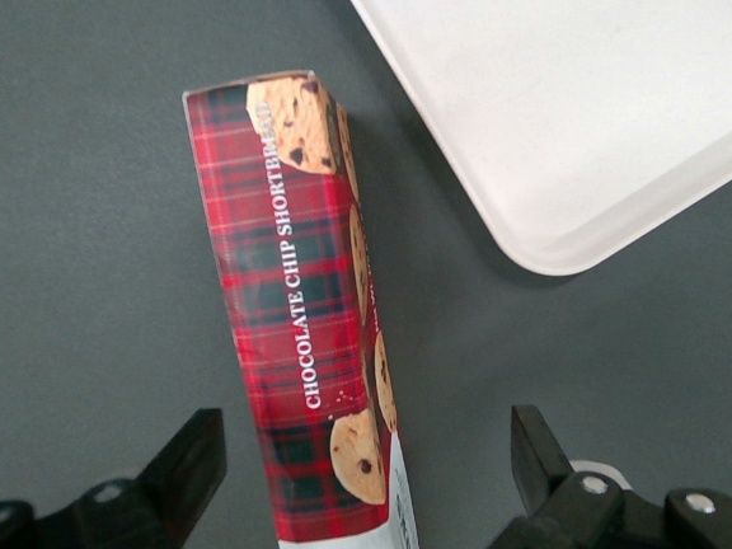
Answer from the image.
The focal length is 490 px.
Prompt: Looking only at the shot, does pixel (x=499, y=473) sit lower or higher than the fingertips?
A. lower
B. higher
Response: A

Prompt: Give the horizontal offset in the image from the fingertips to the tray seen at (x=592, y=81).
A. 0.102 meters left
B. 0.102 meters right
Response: B

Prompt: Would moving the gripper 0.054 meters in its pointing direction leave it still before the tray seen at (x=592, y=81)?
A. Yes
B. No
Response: A

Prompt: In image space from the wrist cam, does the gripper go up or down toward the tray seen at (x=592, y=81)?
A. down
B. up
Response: B

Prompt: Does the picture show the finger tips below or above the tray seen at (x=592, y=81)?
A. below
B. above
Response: A

